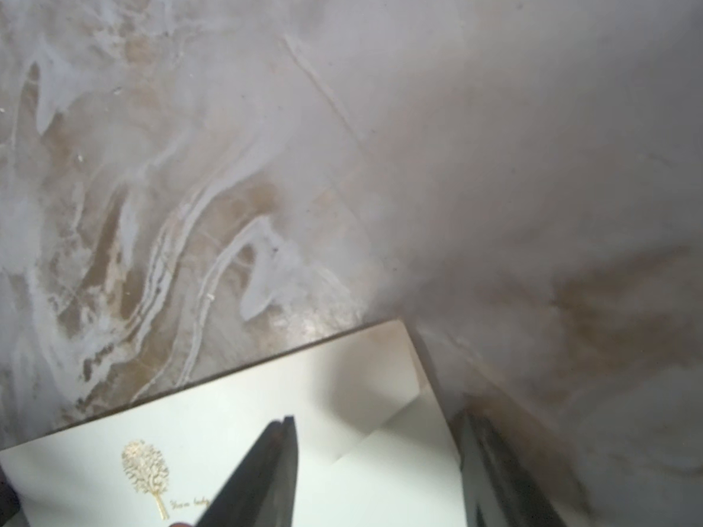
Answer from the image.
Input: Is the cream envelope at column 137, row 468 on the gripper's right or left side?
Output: My answer: left.
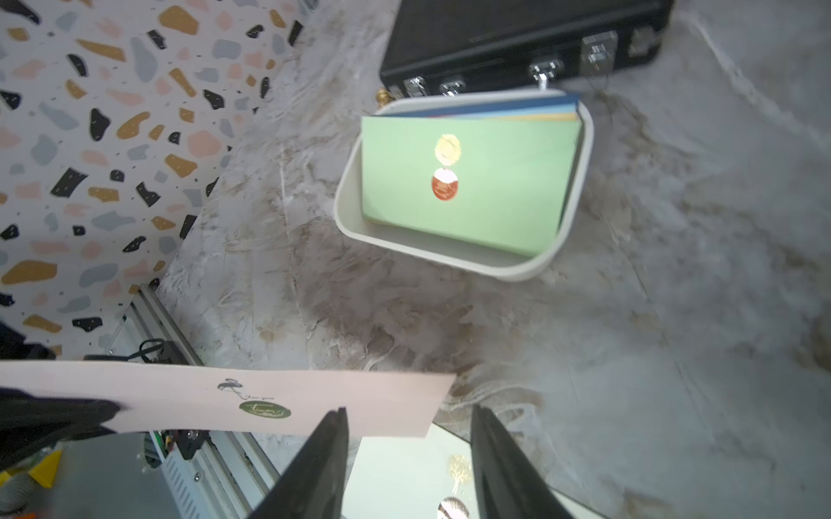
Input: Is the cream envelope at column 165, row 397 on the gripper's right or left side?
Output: My answer: left.
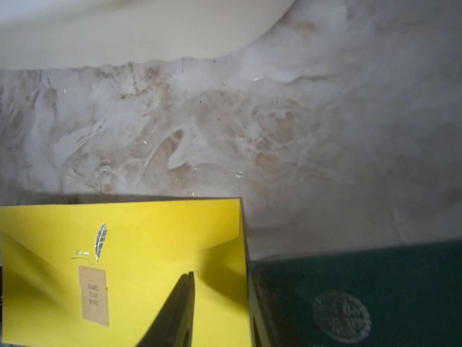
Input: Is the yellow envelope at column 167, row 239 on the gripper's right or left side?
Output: My answer: left.
